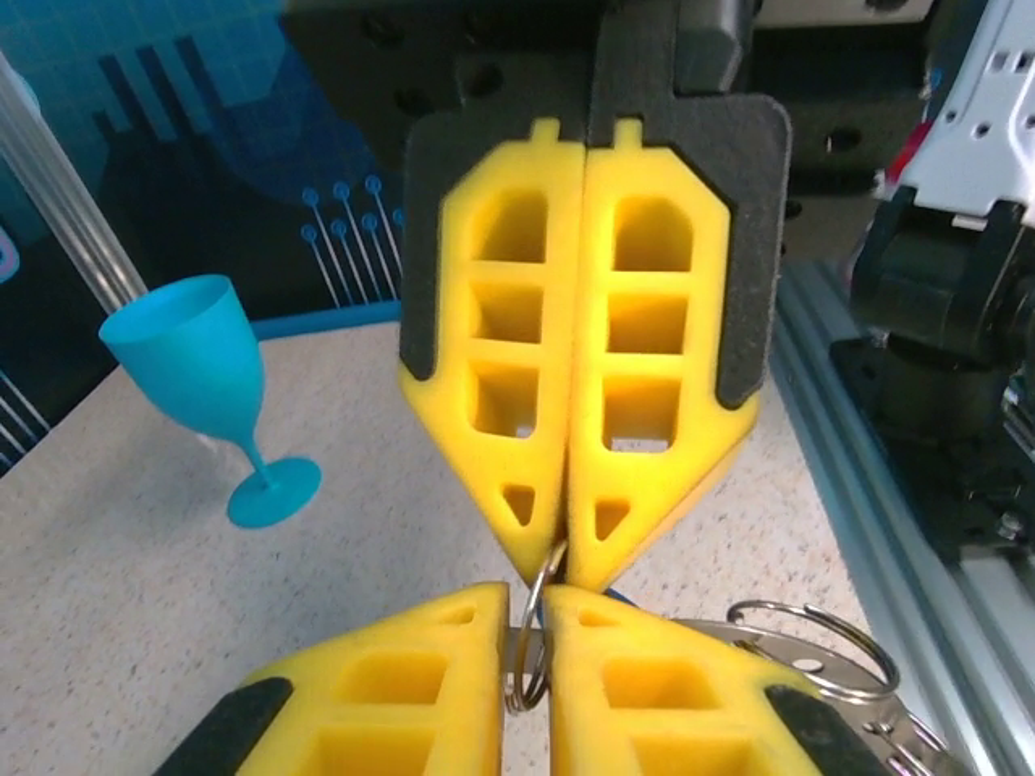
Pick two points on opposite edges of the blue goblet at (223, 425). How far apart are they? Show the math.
True size ≈ 18.2 cm
Endpoints: (155, 290), (272, 523)
Size in pixels = √((272 - 155)² + (523 - 290)²) = 261 px
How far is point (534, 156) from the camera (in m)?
0.09
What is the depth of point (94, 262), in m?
0.71
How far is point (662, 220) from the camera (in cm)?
8.5
